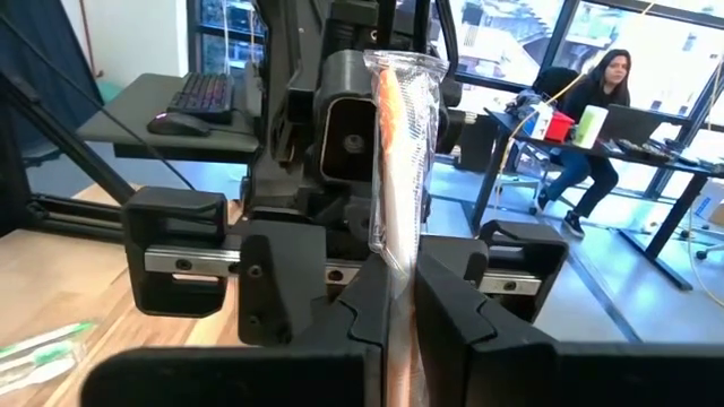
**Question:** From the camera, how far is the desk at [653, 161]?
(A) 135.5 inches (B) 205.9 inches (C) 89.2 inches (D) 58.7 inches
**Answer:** C

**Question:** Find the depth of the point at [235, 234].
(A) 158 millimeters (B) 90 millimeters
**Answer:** A

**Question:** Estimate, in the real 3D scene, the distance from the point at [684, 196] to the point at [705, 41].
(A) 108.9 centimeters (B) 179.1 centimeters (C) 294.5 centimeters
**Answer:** B

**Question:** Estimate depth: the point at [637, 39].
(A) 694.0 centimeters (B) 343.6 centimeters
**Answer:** B

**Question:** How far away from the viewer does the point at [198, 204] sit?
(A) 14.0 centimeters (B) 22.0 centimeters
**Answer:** A

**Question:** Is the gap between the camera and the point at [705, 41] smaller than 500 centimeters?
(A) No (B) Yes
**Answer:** B

